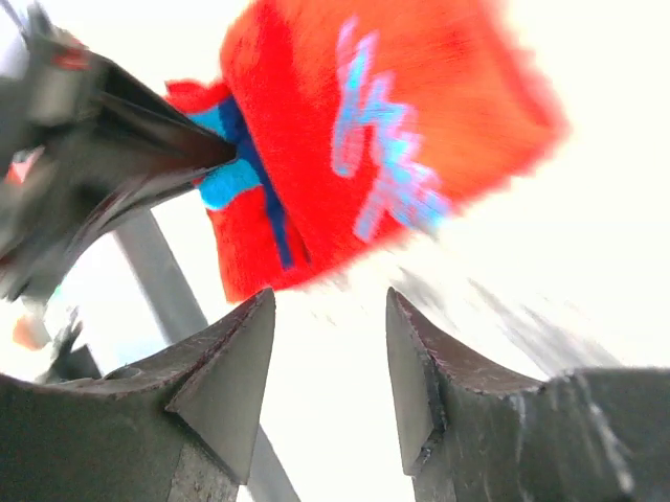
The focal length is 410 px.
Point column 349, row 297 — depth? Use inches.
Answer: approximately 9.0 inches
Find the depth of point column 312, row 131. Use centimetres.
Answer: approximately 19.6 centimetres
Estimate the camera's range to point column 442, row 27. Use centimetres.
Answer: approximately 14.1 centimetres
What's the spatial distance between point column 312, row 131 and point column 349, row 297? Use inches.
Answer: approximately 3.6 inches
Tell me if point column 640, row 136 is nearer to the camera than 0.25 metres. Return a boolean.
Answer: true
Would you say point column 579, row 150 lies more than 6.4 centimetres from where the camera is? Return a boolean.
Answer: true
